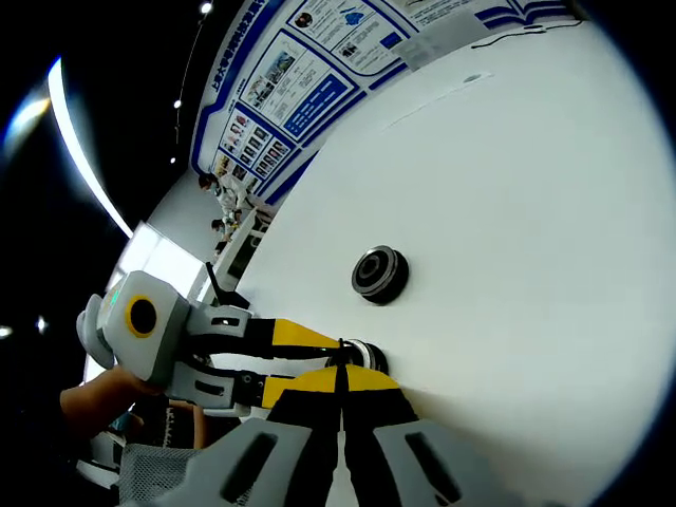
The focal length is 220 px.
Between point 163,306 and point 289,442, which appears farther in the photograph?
point 163,306

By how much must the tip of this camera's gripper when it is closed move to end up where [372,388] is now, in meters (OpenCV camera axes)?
(0.009, -0.008, -0.042)

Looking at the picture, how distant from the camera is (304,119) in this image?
7.149 feet

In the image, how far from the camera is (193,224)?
3.39 m

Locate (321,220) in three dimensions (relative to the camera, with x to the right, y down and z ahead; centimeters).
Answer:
(-3.4, -6.9, 36.6)

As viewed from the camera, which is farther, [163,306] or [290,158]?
[290,158]

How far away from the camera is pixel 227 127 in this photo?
2418mm

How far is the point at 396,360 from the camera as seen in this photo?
0.414ft

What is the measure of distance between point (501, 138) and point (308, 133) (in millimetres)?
2686

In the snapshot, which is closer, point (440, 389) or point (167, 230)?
point (440, 389)

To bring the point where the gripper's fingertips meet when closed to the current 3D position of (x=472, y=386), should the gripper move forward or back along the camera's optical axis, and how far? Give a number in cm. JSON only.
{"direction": "back", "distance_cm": 4.3}

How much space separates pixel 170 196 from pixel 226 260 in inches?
114.50

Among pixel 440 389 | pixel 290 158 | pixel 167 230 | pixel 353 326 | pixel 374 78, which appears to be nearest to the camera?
pixel 440 389

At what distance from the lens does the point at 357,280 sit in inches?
6.71

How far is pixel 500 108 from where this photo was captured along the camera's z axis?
16.4cm

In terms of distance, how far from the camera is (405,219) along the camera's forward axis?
0.20m

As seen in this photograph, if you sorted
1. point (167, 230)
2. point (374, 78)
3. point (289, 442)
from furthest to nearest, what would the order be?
point (167, 230) > point (374, 78) > point (289, 442)

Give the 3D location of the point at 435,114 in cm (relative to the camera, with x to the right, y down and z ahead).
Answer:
(14.9, -23.5, 27.7)

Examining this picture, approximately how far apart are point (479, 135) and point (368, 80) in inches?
84.02

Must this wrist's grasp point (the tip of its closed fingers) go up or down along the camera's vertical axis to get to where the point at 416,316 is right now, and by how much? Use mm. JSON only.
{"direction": "up", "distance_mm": 27}

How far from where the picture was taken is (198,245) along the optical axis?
3.41 metres

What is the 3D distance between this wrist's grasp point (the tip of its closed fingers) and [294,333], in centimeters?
3.9

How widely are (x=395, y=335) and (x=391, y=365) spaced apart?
0.82 inches

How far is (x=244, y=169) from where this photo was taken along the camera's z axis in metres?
3.13

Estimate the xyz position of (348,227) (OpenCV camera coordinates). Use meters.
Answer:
(0.007, -0.042, 0.275)

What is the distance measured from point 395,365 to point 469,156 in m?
0.19
